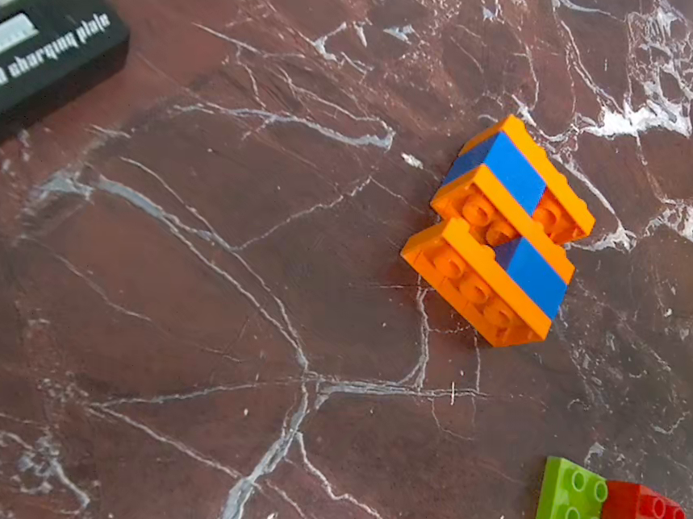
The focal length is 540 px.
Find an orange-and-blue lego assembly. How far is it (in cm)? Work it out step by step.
Pixel: (492, 259)
Edge pixels: (447, 300), (566, 179)
Apparent span = sqrt((566 - 447)^2 + (300 - 179)^2) = 170 px
Physical span ≈ 7.5 cm
Depth = focal length * physical span / apparent span = 540 * 7.5 / 170 = 23.8 cm
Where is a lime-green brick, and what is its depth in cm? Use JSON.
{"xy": [573, 494], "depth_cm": 25.6}
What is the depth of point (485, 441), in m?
0.245
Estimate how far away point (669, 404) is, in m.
0.316
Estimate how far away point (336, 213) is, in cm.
22.1
